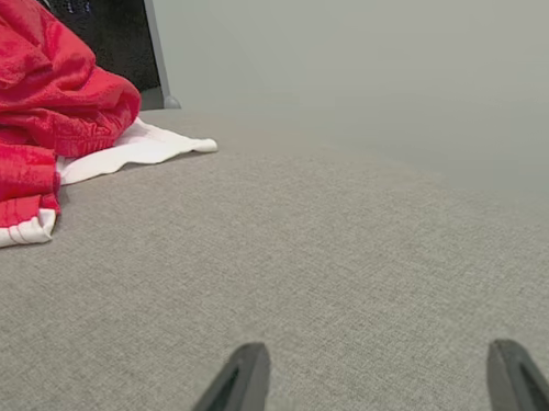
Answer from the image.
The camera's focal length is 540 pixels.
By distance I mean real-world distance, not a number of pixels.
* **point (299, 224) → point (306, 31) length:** 49.9 centimetres.
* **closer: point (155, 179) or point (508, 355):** Point (508, 355).
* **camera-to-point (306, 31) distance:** 75.8 centimetres.
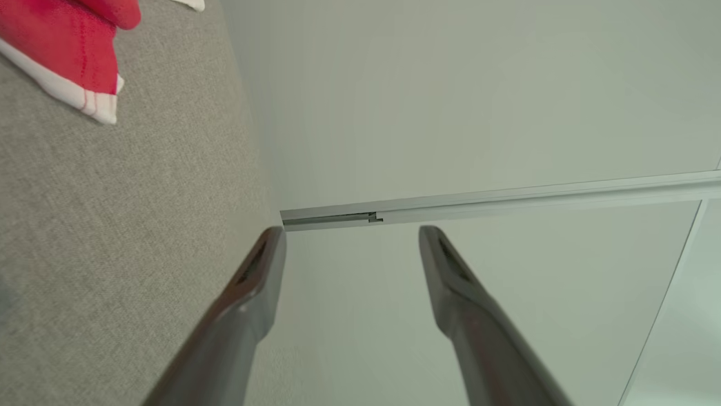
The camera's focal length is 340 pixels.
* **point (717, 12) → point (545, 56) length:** 21.9 centimetres.
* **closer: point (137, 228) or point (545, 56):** Point (137, 228).
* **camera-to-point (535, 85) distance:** 51.3 centimetres.
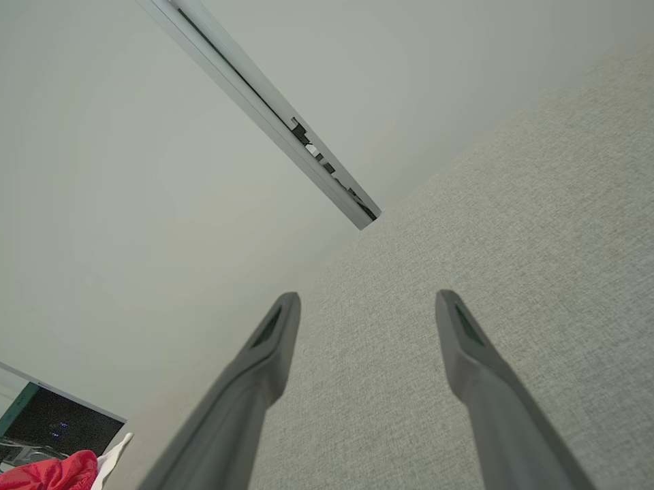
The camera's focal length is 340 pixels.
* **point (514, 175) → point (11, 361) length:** 122.1 centimetres.
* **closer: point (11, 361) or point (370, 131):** Point (370, 131).
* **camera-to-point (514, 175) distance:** 27.6 centimetres.
